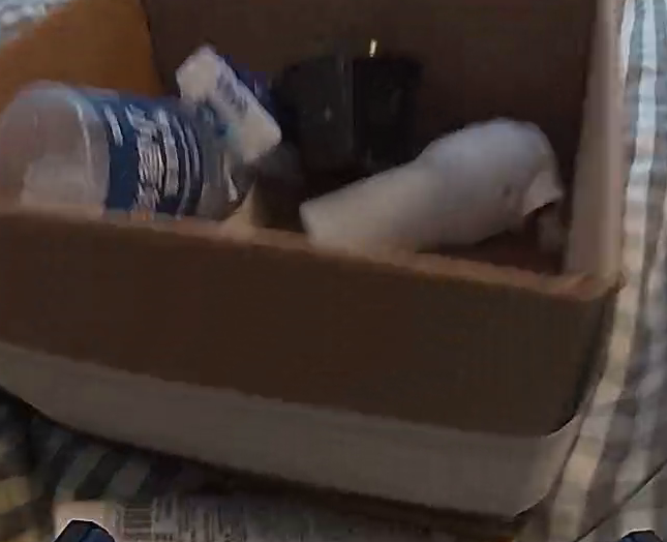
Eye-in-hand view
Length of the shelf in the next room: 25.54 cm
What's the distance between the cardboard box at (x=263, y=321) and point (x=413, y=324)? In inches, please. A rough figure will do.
distance from the cardboard box at (x=263, y=321) to point (x=413, y=324) is roughly 1 inch
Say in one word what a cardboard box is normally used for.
Storage
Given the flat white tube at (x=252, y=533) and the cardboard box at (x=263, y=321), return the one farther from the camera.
Of the flat white tube at (x=252, y=533) and the cardboard box at (x=263, y=321), the one farther from the camera is the flat white tube.
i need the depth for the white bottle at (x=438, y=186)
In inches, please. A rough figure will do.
Looking through the camera, the white bottle at (x=438, y=186) is about 9 inches away.
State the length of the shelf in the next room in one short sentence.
The shelf in the next room is 25.54 cm long.
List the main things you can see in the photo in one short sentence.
There is an open cardboard box holding a clear container with a blue label, a white object and a dark object, all on a striped cloth.
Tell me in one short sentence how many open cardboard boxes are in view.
There is one open cardboard box in view.
